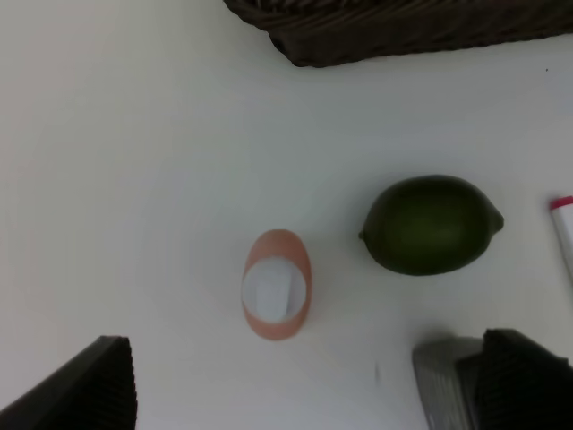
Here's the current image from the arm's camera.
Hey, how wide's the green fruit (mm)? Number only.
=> 68
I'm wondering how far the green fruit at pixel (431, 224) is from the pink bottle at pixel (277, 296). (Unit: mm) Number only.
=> 110
